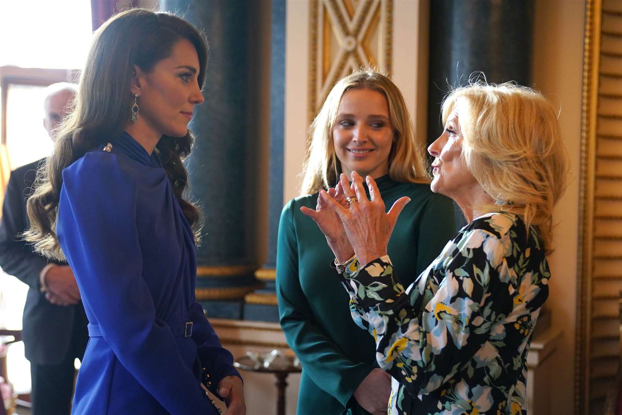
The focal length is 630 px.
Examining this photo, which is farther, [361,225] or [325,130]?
[325,130]

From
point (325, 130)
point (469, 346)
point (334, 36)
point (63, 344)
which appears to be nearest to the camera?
point (469, 346)

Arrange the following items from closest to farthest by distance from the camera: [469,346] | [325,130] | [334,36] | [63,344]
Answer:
[469,346]
[325,130]
[63,344]
[334,36]

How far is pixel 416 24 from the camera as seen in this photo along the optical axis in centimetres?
358

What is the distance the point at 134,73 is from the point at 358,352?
966 mm

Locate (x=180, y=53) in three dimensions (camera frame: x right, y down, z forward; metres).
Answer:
(-0.32, -0.37, 1.53)

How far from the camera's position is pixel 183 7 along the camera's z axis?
3.93 meters

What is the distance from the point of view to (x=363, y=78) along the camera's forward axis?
6.64 ft

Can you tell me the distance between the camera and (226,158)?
3986 millimetres

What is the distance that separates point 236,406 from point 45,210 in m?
0.68

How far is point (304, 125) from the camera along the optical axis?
3795 millimetres

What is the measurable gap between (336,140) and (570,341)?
2.54m

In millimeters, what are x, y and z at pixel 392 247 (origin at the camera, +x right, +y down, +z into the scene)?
(235, 115, 1814)

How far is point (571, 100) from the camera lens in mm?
3770

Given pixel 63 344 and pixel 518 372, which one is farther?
pixel 63 344

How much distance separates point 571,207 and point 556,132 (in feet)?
8.71

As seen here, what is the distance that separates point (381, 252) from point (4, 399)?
2.28 meters

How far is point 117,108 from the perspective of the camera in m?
1.44

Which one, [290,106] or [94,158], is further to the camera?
[290,106]

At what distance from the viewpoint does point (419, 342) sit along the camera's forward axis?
1.23m

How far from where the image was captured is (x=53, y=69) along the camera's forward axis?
4574mm

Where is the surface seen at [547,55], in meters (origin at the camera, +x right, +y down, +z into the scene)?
(1.43, -0.92, 3.80)

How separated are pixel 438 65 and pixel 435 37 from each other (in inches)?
7.1
